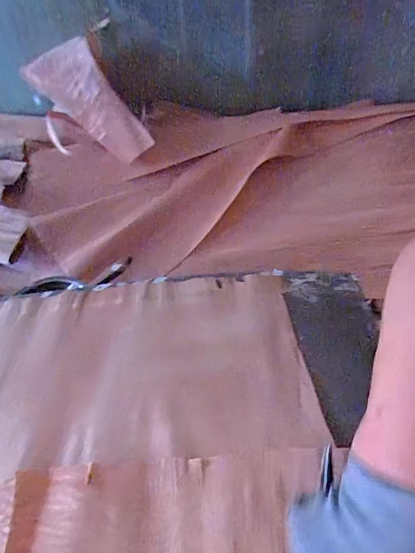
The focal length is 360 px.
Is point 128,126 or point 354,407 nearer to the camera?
point 354,407

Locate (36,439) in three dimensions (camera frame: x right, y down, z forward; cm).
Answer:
(-17.1, 16.4, 36.3)

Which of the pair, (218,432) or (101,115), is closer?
(218,432)

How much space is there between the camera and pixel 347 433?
14.62 inches

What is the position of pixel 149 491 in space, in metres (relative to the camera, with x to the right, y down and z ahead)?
(-0.052, 0.194, 0.326)

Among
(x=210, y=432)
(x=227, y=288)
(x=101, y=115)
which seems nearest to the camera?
(x=210, y=432)

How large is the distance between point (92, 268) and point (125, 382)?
36.37 inches

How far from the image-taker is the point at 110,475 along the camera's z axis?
334 millimetres

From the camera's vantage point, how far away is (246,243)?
1.216 meters

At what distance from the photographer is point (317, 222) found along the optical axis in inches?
46.88

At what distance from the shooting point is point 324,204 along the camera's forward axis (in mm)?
1247

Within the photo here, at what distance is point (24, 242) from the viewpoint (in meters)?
1.123

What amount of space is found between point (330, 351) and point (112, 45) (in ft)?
3.689

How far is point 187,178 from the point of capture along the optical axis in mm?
1276

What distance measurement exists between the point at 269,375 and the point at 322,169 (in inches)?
36.91

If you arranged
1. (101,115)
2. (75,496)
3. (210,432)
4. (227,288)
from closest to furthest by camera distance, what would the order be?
(75,496) → (210,432) → (227,288) → (101,115)

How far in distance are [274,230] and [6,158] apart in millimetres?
918

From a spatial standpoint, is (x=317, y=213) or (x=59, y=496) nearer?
(x=59, y=496)

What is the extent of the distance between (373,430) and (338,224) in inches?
41.13

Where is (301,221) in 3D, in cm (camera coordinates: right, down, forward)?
(30.7, -18.1, 118.4)

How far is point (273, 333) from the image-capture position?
17.85 inches

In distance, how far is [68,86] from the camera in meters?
1.091

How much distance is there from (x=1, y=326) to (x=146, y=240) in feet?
2.847
